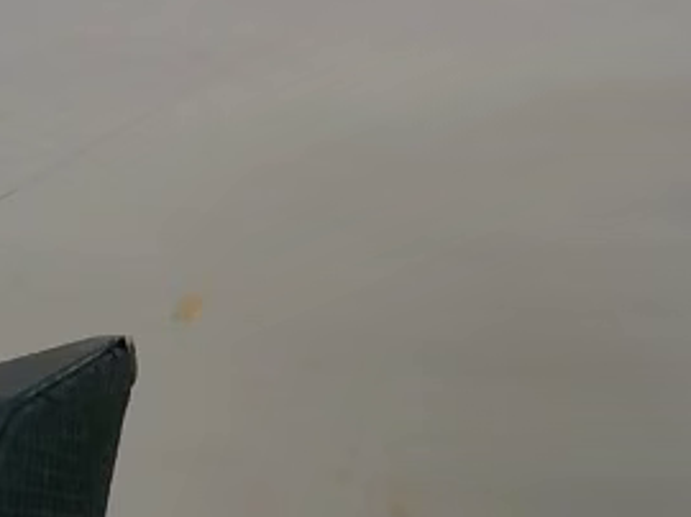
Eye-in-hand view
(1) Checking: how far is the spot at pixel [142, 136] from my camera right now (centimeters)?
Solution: Approx. 38.1 centimeters.
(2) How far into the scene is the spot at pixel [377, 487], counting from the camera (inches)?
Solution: Approx. 8.1 inches.
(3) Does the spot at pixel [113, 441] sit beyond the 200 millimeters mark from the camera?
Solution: No.
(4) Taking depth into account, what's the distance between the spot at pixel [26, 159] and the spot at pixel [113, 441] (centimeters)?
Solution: Approx. 30.4 centimeters.
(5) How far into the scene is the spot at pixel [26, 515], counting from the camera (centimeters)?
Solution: Approx. 7.4 centimeters.
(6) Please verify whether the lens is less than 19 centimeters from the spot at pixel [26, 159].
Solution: No.
